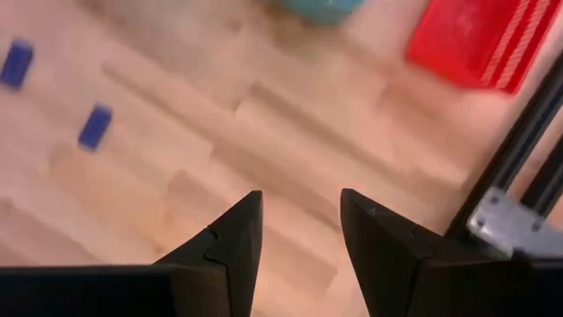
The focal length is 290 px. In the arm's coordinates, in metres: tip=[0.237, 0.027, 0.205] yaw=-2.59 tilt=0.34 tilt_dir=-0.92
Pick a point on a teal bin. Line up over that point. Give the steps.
Teal bin: pixel (329, 14)
Going straight down, the gripper lands at: (296, 170)
Error right in the image ≈ 0.034 m
Error up in the image ≈ 0.167 m
Image right, in the arm's axes = (cos(yaw), sin(yaw)) = (cos(-2.59), sin(-2.59)) = (-0.852, -0.524)
Image up, in the arm's axes = (-sin(yaw), cos(yaw)) = (0.524, -0.852)
Move = error right · image right + error up · image up = 0.034 · (-0.852, -0.524) + 0.167 · (0.524, -0.852) = (0.059, -0.160) m
New position = tip + move = (0.237, 0.027) + (0.059, -0.160) = (0.296, -0.133) m
Distance to move = √(0.059² + (-0.160)²) = 0.171 m
Lined up already (within 0.02 m)? 0.171 ≥ 0.02, so no
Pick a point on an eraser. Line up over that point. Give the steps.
Eraser: pixel (98, 121)
Going straight down, the gripper lands at: (296, 170)
Error right in the image ≈ -0.222 m
Error up in the image ≈ 0.053 m
Image right, in the arm's axes = (cos(yaw), sin(yaw)) = (cos(-2.59), sin(-2.59)) = (-0.852, -0.524)
Image up, in the arm's axes = (-sin(yaw), cos(yaw)) = (0.524, -0.852)
Move = error right · image right + error up · image up = -0.222 · (-0.852, -0.524) + 0.053 · (0.524, -0.852) = (0.217, 0.071) m
New position = tip + move = (0.237, 0.027) + (0.217, 0.071) = (0.454, 0.098) m
Distance to move = √(0.217² + 0.071²) = 0.228 m
Lined up already (within 0.02 m)? 0.228 ≥ 0.02, so no
